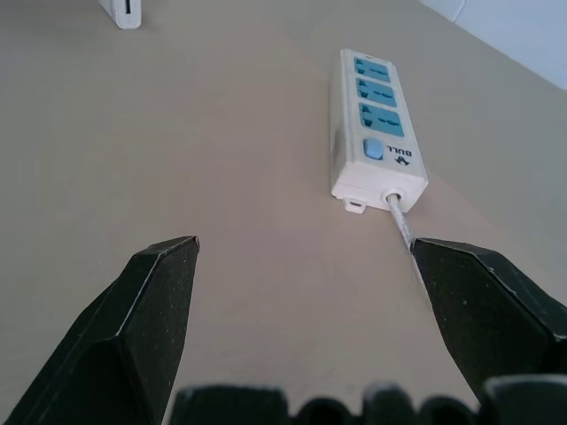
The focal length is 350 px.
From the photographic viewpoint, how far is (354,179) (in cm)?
24.1

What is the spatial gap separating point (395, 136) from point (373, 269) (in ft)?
0.331

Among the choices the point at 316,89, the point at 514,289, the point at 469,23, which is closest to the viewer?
the point at 514,289

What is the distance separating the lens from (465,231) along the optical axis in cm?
27.7

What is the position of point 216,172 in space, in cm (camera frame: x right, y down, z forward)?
(-4.4, -2.9, 24.7)

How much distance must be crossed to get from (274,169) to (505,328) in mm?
211

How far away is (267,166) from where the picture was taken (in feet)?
0.870

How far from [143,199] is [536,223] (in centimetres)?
32.9

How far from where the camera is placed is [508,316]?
6.4cm

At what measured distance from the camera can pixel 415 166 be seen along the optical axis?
239 mm

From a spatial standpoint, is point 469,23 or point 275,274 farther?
point 469,23

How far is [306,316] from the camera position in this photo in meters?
0.192

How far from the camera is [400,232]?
24.7 centimetres

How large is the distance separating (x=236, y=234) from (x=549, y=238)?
277 millimetres

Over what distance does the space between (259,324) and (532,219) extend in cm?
27.9

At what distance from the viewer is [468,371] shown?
0.254 feet

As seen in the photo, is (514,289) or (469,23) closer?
(514,289)

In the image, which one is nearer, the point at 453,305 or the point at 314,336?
the point at 453,305

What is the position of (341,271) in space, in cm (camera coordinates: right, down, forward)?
(3.9, 3.6, 21.9)

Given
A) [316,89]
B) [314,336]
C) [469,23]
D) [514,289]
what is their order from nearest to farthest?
1. [514,289]
2. [314,336]
3. [316,89]
4. [469,23]

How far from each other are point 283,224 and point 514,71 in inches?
20.62

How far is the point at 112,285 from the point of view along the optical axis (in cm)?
7.1

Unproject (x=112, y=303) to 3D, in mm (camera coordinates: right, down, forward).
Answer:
(-31, 17, 64)
